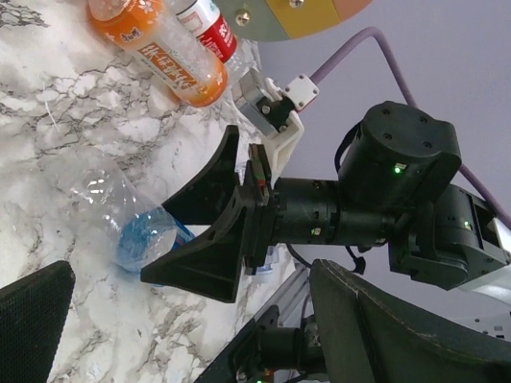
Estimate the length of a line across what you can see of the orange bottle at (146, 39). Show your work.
True size ≈ 5.5 cm
Edges: (131, 53), (174, 15)
Apparent size = √((174 − 131)² + (53 − 15)²) = 57 px
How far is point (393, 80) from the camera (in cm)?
76.4
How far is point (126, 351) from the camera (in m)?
0.384
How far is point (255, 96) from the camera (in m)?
0.285
